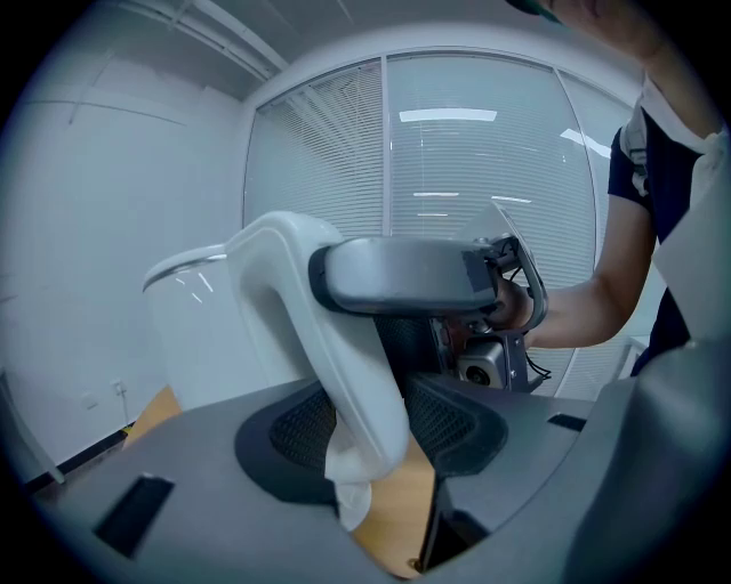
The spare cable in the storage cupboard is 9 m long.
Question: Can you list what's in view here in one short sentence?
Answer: I can see a white and grey device, a small camera module, a person's arm, glass panels with blinds, a white wall and grey gripper parts.

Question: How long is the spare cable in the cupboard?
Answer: 9 m

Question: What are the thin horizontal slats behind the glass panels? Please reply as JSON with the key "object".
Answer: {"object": "window blinds"}

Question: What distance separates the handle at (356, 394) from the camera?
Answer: 2.6 in

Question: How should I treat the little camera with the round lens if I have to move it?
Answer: Gently, without touching the lens or pulling its wires.

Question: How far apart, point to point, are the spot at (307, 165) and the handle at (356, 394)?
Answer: 43.9 in

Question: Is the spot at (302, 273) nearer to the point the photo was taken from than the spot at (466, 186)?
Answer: yes

